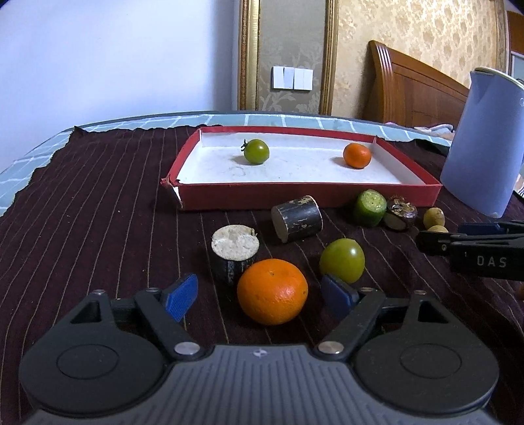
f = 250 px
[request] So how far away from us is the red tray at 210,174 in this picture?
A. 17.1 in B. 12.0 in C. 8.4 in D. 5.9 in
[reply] B. 12.0 in
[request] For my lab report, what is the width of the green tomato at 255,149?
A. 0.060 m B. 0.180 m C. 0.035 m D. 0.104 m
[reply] C. 0.035 m
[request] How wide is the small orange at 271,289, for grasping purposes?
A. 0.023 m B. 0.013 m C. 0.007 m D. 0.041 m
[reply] D. 0.041 m
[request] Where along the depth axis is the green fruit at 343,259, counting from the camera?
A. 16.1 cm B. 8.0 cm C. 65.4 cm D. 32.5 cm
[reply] A. 16.1 cm
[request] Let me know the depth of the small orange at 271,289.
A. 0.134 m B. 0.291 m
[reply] A. 0.134 m
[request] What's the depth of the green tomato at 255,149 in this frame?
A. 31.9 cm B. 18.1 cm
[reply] A. 31.9 cm
